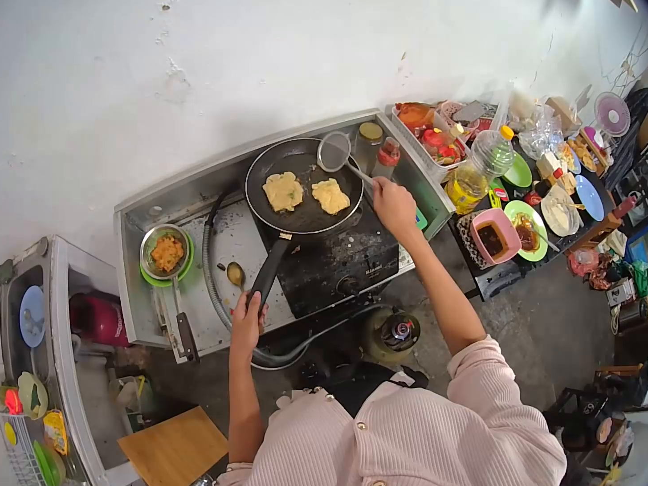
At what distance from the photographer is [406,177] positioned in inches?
28.50

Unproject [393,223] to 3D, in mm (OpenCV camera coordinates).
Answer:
(111, -31, 426)

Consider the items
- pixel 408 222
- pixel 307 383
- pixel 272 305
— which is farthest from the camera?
pixel 307 383

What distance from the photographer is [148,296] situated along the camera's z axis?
616 millimetres

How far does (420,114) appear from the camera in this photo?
0.65m

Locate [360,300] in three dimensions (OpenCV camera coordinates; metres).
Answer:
(0.161, 0.251, 1.174)

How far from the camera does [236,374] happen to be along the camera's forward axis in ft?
1.18

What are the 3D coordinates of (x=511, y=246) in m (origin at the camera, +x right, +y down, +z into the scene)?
(0.529, 0.006, 0.636)

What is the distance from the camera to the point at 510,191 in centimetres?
75.2

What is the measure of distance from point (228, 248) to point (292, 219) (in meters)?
0.24

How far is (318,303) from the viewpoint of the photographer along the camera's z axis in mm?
604

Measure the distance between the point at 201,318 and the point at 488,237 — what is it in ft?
2.62

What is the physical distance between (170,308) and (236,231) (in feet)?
0.94

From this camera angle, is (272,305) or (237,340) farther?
(272,305)

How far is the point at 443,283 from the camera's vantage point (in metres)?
0.38

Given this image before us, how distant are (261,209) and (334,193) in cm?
16.2

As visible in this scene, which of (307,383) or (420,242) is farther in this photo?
(307,383)

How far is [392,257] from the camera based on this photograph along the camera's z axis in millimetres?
614

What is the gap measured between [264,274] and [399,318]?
795mm

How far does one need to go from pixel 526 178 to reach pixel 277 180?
831mm

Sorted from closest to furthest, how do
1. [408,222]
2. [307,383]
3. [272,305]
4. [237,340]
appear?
[237,340], [408,222], [272,305], [307,383]

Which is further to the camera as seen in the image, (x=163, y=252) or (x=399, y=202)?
(x=163, y=252)

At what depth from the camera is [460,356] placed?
1.074 feet
